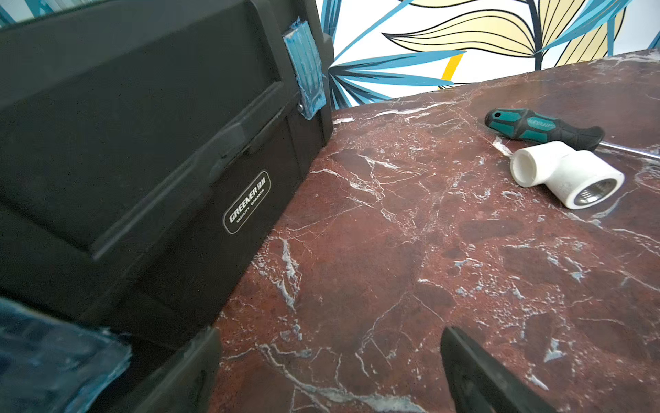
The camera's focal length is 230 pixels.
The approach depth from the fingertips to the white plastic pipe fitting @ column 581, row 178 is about 112 mm.
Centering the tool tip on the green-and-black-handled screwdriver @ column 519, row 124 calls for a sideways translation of 208 mm right.
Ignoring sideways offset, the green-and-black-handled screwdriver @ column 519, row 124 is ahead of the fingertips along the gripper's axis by 201 mm.
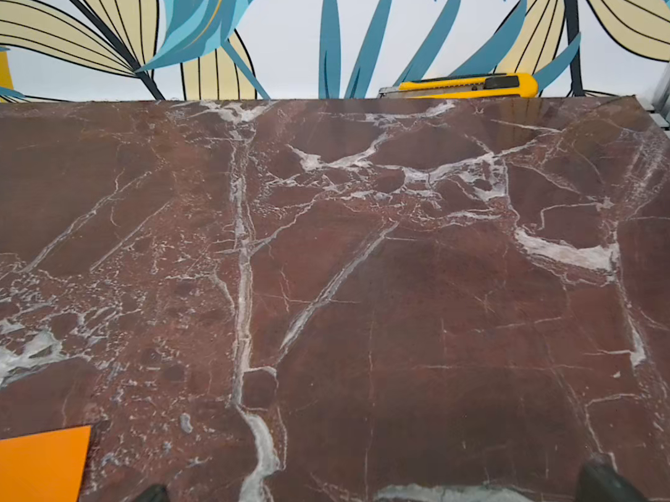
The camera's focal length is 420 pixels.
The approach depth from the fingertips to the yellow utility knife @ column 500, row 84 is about 377 mm.
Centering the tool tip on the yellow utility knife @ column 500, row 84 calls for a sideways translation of 119 mm right.
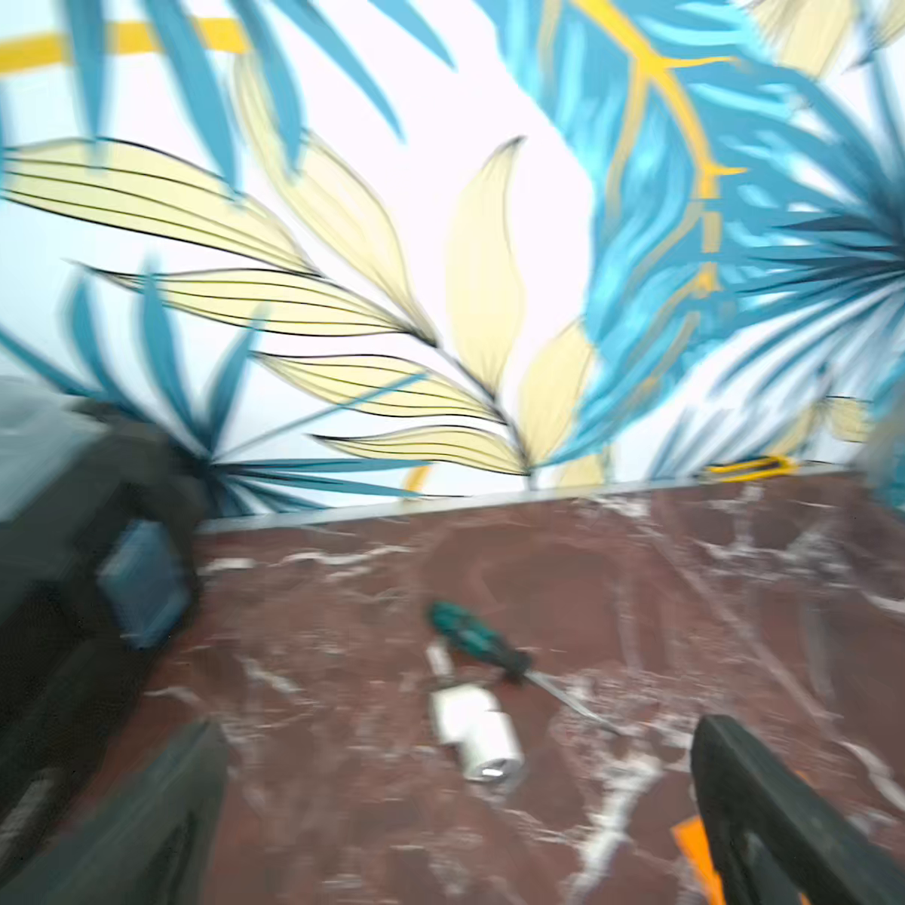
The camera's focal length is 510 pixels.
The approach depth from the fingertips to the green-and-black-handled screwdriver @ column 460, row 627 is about 259 mm.
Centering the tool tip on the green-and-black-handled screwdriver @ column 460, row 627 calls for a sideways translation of 3 mm right.
